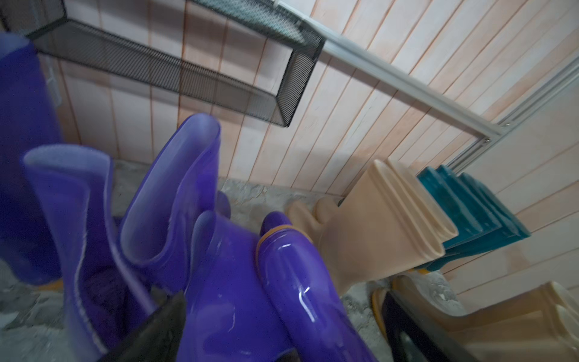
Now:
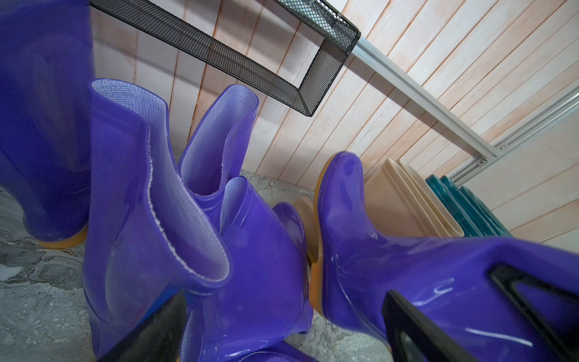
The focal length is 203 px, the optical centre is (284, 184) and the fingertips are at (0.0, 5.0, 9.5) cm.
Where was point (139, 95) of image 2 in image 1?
[82, 153]
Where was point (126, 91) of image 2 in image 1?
[68, 152]
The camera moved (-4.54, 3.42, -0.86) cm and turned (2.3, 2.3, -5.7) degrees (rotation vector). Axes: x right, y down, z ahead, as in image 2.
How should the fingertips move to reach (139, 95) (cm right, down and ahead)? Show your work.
Same point in image 1: (82, 153)
Lens distortion: small
With the camera's turn undone = (82, 153) rotated by (-2.3, -2.3, 5.7) degrees = (71, 139)
Disparity in x = 71 − 139 = -68 px
Pixels from centre = 71 − 284 = -213 px
Depth = (focal length × move right − pixels from centre × move ahead) ÷ disparity = (203 × (-4.54) − (-213) × (-0.86)) ÷ (-68) = (-921.62 − 183.18) ÷ (-68) = -1104.8 ÷ (-68) = 16.2 cm
Right of the camera ≈ -11.6 cm
Down from the camera ≈ -6.7 cm
Offset = (right, down, depth) − fingertips = (-11.6, -6.7, 16.2) − (0.0, 5.0, 9.5) = (-11.6, -11.7, 6.7) cm
If I closed now, would that point be between the fingertips? no
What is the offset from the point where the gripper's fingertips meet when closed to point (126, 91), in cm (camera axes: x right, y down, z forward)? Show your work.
Same point in image 1: (68, 152)
Lens distortion: small
With the camera's turn undone = (68, 152) rotated by (-2.3, -2.3, 5.7) degrees = (56, 137)
Disparity in x = 56 − 126 = -70 px
Pixels from centre = 56 − 284 = -228 px
Depth = (focal length × move right − pixels from centre × move ahead) ÷ disparity = (203 × (-4.54) − (-228) × (-0.86)) ÷ (-70) = (-921.62 − 196.08) ÷ (-70) = -1117.7 ÷ (-70) = 16.0 cm
Right of the camera ≈ -12.5 cm
Down from the camera ≈ -7.0 cm
Offset = (right, down, depth) − fingertips = (-12.5, -7.0, 16.0) − (0.0, 5.0, 9.5) = (-12.5, -12.0, 6.5) cm
If I closed now, would that point be between the fingertips? no
